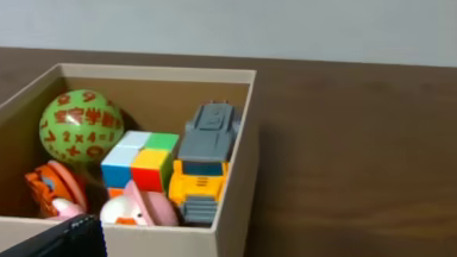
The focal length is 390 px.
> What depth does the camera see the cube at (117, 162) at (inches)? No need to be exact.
12 in
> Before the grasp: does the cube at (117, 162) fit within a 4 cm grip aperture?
yes
